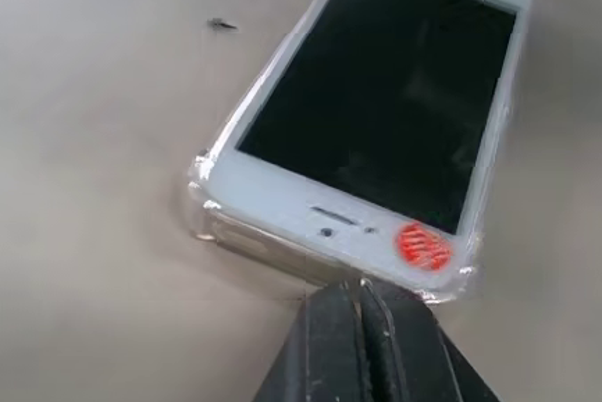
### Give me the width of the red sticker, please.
1.1 centimetres

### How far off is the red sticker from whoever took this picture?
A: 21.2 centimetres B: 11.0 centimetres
B

